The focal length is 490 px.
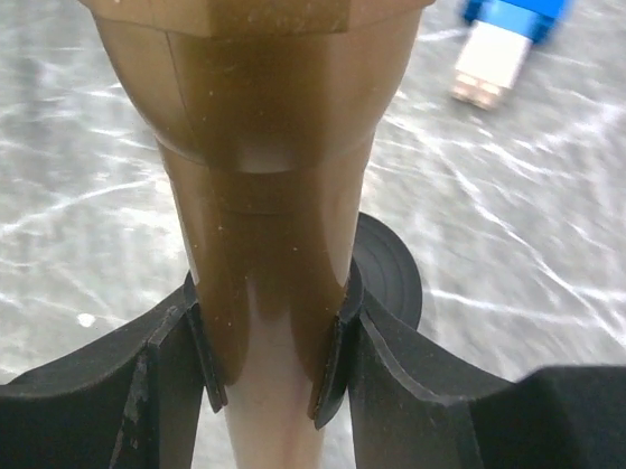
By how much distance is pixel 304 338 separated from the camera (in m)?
0.111

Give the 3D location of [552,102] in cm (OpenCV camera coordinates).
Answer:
(16.8, -9.3, 34.4)

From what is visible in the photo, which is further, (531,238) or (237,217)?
(531,238)

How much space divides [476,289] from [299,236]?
0.262 m

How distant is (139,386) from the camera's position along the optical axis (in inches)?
3.23

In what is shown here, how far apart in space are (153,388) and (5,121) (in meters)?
0.360

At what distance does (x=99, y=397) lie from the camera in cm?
6.6

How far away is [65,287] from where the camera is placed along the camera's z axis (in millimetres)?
336

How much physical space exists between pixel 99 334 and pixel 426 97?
11.15 inches

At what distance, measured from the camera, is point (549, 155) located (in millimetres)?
338

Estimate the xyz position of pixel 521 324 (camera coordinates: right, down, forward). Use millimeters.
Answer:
(135, 58, 320)

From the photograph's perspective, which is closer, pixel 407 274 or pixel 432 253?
pixel 407 274

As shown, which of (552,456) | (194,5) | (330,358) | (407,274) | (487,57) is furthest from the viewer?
(487,57)

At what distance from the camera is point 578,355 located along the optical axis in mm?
315

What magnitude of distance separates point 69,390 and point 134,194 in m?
0.305

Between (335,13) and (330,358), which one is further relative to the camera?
(330,358)

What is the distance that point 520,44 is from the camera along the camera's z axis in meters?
0.318

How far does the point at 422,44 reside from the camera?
1.168ft

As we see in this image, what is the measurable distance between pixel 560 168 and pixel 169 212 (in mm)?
272

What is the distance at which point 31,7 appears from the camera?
377 mm

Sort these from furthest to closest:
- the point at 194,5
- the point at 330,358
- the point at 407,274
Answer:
the point at 407,274
the point at 330,358
the point at 194,5

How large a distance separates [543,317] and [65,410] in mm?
320

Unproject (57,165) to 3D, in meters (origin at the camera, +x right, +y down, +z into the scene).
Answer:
(-0.190, -0.052, 0.352)
